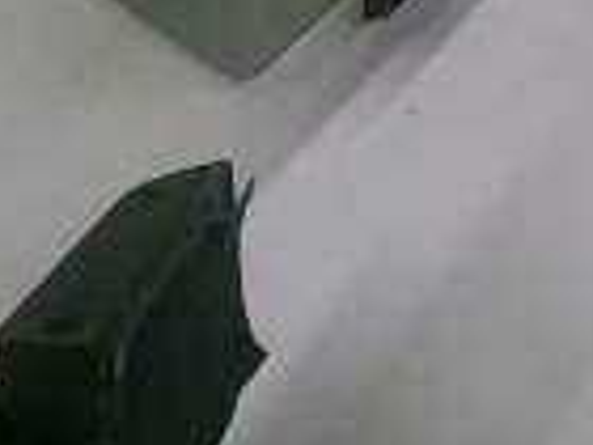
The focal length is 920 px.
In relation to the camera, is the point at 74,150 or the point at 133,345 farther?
the point at 74,150

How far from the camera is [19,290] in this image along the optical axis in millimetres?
140

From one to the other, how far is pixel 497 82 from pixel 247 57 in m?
0.04

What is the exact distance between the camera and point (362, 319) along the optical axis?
13.8 cm

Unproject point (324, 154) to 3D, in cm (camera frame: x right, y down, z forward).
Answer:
(0.5, -1.1, 15.1)

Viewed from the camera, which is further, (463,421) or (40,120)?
(40,120)

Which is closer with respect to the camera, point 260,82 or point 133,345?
point 133,345

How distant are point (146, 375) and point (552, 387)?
0.253 feet

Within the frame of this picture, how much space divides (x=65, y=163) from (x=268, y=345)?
4.4cm

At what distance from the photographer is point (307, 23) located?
0.15m

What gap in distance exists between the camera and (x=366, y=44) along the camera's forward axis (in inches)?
6.35

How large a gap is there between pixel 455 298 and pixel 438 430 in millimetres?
21

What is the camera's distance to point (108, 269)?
0.264ft

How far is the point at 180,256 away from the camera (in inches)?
3.31

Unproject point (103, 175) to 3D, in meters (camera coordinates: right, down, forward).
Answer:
(-0.029, -0.007, 0.148)

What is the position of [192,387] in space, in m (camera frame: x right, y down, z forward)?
(-0.009, 0.015, 0.087)

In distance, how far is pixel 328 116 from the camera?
0.507 ft

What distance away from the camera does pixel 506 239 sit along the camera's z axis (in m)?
0.14

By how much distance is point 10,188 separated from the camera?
0.483ft

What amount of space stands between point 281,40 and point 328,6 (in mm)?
11

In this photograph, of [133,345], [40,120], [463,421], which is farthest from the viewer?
[40,120]

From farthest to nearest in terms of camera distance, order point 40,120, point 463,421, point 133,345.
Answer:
point 40,120 > point 463,421 > point 133,345

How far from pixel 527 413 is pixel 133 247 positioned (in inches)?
2.82
